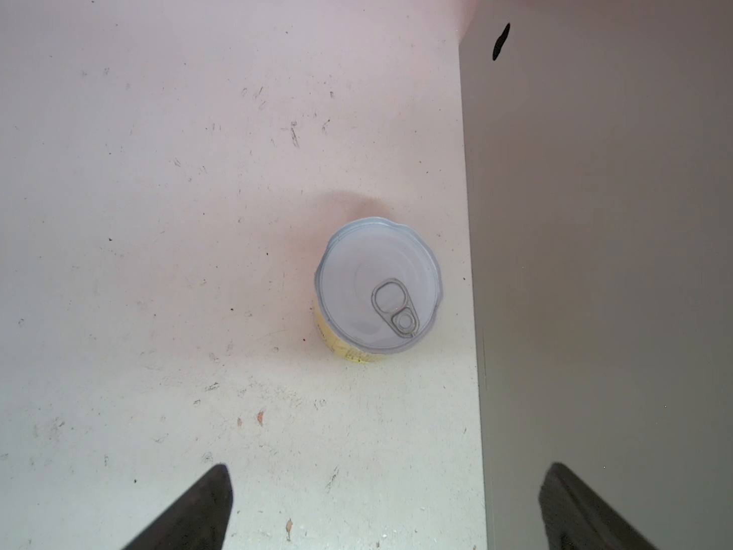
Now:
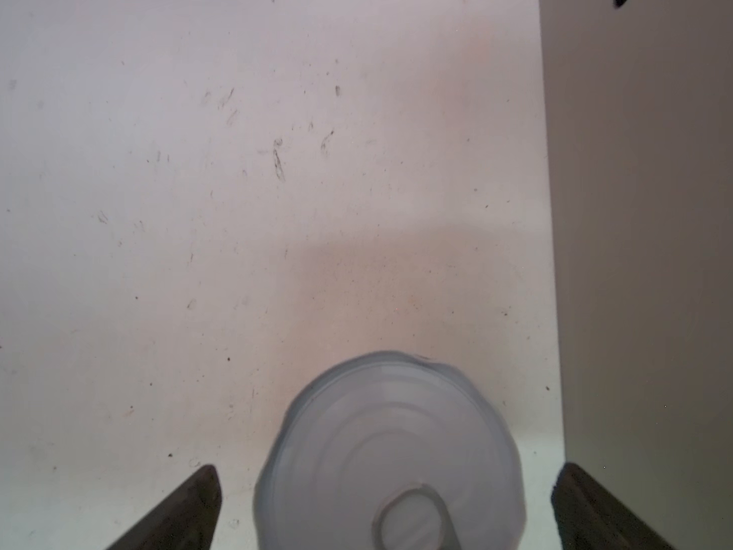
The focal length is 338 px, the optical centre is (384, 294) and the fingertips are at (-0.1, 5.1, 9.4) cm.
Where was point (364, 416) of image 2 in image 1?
[366, 246]
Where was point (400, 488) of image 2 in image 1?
[384, 280]
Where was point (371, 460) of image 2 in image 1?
[370, 267]
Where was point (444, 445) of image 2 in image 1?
[405, 262]
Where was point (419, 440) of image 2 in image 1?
[393, 260]
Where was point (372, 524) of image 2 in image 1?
[371, 294]
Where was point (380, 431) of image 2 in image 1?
[373, 254]
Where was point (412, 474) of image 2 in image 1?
[390, 274]
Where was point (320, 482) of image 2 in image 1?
[346, 273]
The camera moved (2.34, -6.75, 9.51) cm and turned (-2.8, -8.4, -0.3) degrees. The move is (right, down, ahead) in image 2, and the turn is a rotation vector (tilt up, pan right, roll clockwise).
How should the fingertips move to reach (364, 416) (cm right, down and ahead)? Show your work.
Same point in image 1: (366, 246)
Lens distortion: small
With the camera's turn undone = (366, 246) rotated by (2.8, 8.4, 0.3) degrees = (416, 229)
Parallax in y = 229 - 416 = -187 px
Pixels from centre = 229 - 294 = -65 px
Depth = (focal length * move down - pixels from centre * move ahead) / parallax = (338 * (-6.75) - (-65) * 9.51) / (-187) = (-2281.5 - (-618.15)) / (-187) = -1663.35 / (-187) = 8.9 cm
Right of the camera ≈ -0.5 cm
Down from the camera ≈ 3.0 cm
From the fingertips = (right, down, depth) - fingertips = (-0.5, 3.0, 8.9) - (-0.1, 5.1, 9.4) = (-0.4, -2.1, -0.5) cm
Would closing now pinch that exact spot? no
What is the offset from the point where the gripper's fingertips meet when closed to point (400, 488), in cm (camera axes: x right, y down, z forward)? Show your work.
Same point in image 1: (384, 280)
Lens distortion: small
With the camera's turn undone = (384, 280) rotated by (2.8, 8.4, 0.3) degrees = (434, 263)
Parallax in y = 263 - 488 = -225 px
Pixels from centre = 263 - 294 = -31 px
Depth = (focal length * move down - pixels from centre * move ahead) / parallax = (338 * (-6.75) - (-31) * 9.51) / (-225) = (-2281.5 - (-294.81)) / (-225) = -1986.69 / (-225) = 8.8 cm
Right of the camera ≈ 0.4 cm
Down from the camera ≈ 4.7 cm
From the fingertips = (right, down, depth) - fingertips = (0.4, 4.7, 8.8) - (-0.1, 5.1, 9.4) = (0.5, -0.4, -0.6) cm
Would closing now pinch that exact spot? yes
